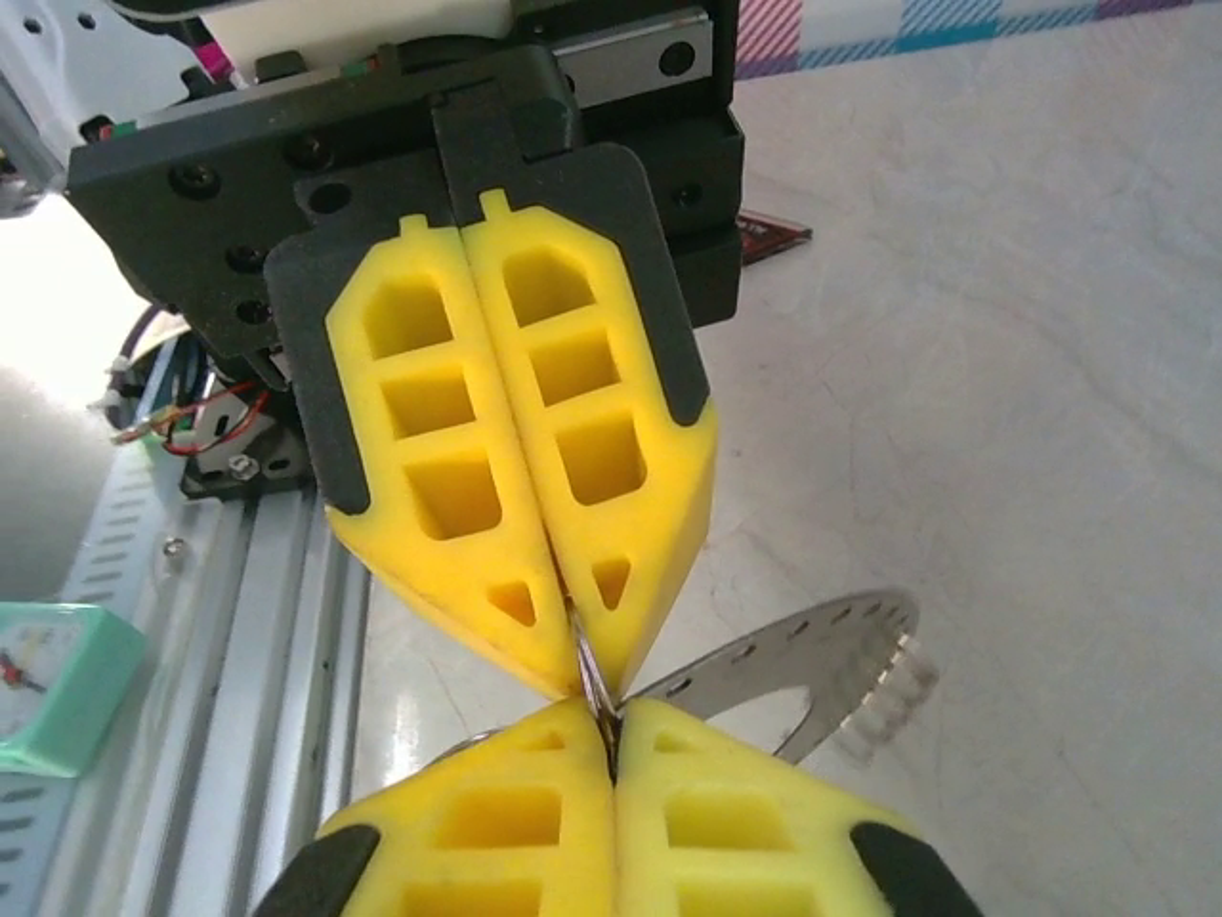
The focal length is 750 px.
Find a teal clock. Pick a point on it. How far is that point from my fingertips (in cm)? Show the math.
Where the fingertips would meet: pixel (614, 744), depth ≈ 9.3 cm
Teal clock: pixel (69, 658), depth ≈ 29.0 cm
Ahead = object depth − fingertip depth = 29.0 − 9.3 = 19.7 cm
Right of the fingertips ≈ -20.9 cm
Down from the fingertips ≈ 4.2 cm
Total distance = √(ahead² + right² + down²) = √(19.7² + (-20.9)² + 4.2²) = 29.0 cm
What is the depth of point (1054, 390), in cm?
36.0
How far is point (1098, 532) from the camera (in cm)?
30.9
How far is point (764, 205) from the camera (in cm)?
48.4
